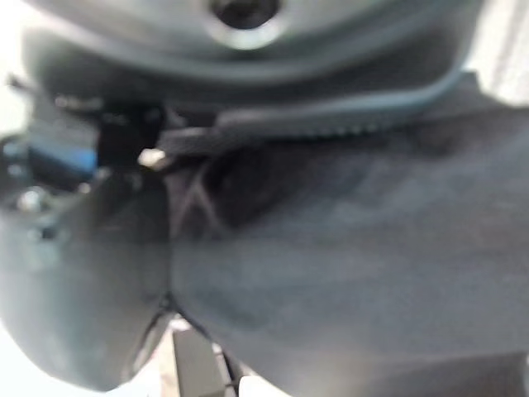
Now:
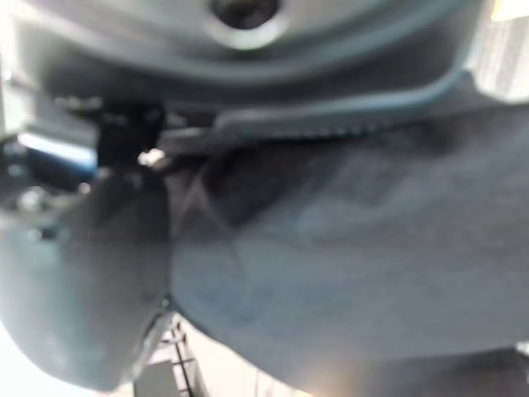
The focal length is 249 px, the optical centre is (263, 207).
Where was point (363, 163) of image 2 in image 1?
moved
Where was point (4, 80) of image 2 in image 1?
moved
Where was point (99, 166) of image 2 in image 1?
on the gripper
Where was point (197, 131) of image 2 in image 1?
on the gripper
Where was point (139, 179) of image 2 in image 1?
on the gripper
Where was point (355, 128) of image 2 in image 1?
on the gripper
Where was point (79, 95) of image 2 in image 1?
on the gripper
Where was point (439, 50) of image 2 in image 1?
on the gripper
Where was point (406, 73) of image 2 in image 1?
on the gripper
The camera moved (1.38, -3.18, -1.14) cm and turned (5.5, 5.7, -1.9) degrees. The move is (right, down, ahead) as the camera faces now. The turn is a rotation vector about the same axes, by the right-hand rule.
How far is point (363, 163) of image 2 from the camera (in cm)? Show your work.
In image 1: it moved, so can't triangulate
Depth ≈ 8.6 cm
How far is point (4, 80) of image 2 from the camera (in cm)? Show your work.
In image 1: it moved, so can't triangulate
Depth ≈ 5.3 cm
